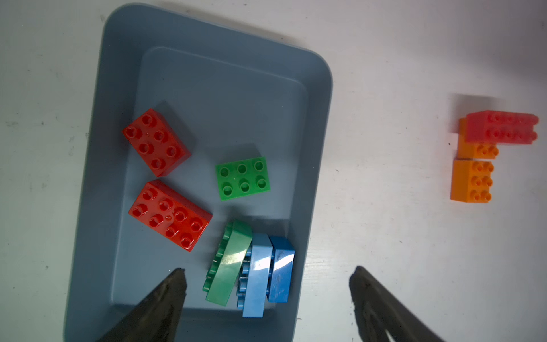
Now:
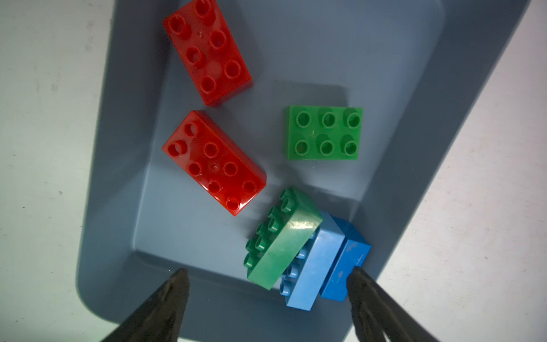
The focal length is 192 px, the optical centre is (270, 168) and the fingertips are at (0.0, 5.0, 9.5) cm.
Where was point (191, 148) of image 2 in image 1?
[149, 208]
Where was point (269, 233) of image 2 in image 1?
[217, 258]
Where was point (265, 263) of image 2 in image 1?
[217, 283]
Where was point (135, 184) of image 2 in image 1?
[110, 244]
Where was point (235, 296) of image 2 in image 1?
[199, 325]
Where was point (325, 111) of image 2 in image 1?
[238, 163]
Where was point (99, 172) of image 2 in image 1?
[81, 239]
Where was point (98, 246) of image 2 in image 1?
[82, 301]
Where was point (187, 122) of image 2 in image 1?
[145, 190]
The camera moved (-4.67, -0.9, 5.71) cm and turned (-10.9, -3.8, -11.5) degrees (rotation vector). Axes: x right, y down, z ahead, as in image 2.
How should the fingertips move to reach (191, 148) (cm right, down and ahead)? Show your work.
In image 1: (149, 208)
Lens distortion: small
Corrected for the turn = (149, 208) rotated by (10.9, 3.8, 11.5) degrees = (165, 148)
Shift in x = 165 - 191 = -26 px
Pixels from centre = 165 - 270 = -105 px
Depth = (focal length × move right - pixels from centre × move ahead) / shift = (192 × (-4.67) - (-105) × 5.71) / (-26) = (-896.64 - (-599.55)) / (-26) = -297.09 / (-26) = 11.4 cm
Right of the camera = (x - centre x) × depth / focal length = (191 - 270) × 11.4 / 192 = -4.7 cm
Down from the camera = (y - centre y) × depth / focal length = (148 - 168) × 11.4 / 192 = -1.2 cm
From the fingertips = (right, down, depth) - fingertips = (-4.7, -1.2, 11.4) - (0.0, 5.0, 9.5) = (-4.7, -6.2, 1.9) cm
If I closed now, would that point be between the fingertips? no
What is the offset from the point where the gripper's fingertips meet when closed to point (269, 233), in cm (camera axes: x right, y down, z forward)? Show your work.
In image 1: (217, 258)
Lens distortion: small
Corrected for the turn = (217, 258) rotated by (10.9, 3.8, 11.5) degrees = (221, 206)
Shift in x = 221 - 269 = -48 px
Pixels from centre = 221 - 270 = -49 px
Depth = (focal length × move right - pixels from centre × move ahead) / shift = (192 × (-4.67) - (-49) × 5.71) / (-48) = (-896.64 - (-279.79)) / (-48) = -616.85 / (-48) = 12.9 cm
Right of the camera ≈ 0.0 cm
Down from the camera ≈ 4.1 cm
From the fingertips = (right, down, depth) - fingertips = (0.0, 4.1, 12.9) - (0.0, 5.0, 9.5) = (0.0, -0.9, 3.4) cm
If I closed now, would that point be between the fingertips? no
